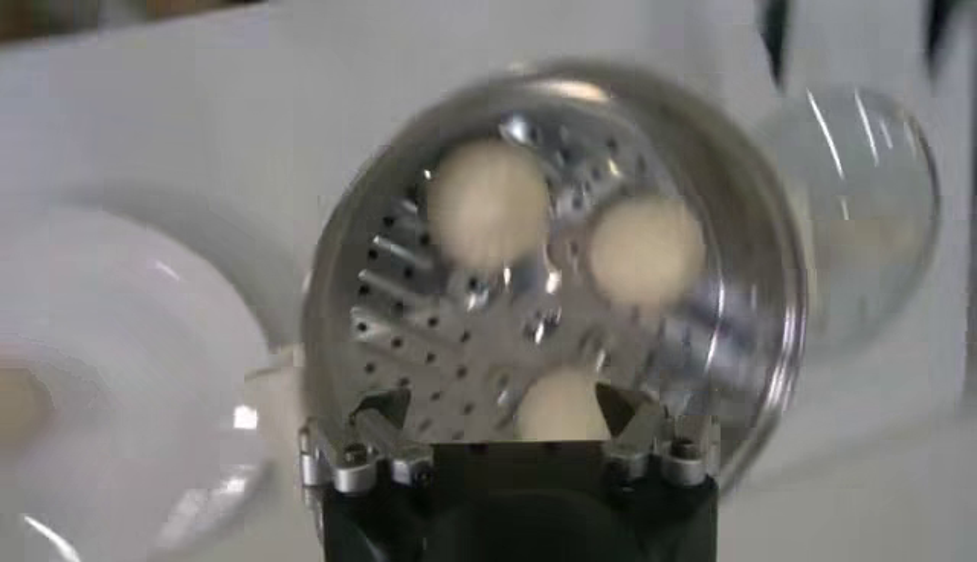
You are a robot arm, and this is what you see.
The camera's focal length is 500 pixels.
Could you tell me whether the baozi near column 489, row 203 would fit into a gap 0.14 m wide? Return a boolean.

true

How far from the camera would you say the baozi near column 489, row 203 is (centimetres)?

28.8 cm

